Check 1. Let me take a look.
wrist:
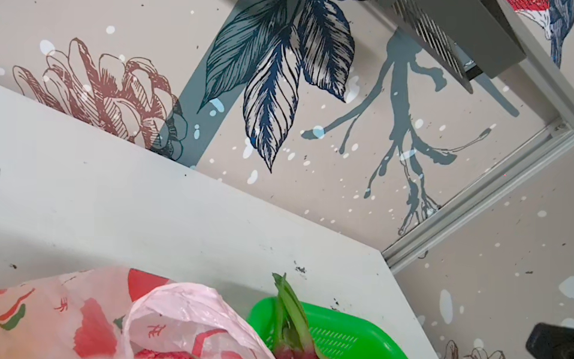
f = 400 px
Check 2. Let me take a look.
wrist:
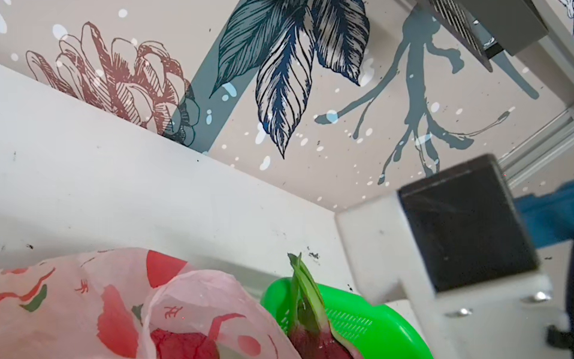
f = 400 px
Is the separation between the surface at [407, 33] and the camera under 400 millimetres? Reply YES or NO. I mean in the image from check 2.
NO
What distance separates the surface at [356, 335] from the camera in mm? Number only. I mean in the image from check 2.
503
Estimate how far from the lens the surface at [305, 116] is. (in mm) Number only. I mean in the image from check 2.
724
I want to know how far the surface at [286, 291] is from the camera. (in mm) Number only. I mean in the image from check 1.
385
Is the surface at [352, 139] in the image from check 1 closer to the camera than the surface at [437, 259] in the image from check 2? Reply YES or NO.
NO
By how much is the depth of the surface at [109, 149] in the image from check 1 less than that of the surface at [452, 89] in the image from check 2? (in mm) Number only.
253
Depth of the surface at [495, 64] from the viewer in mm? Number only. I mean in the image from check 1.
535
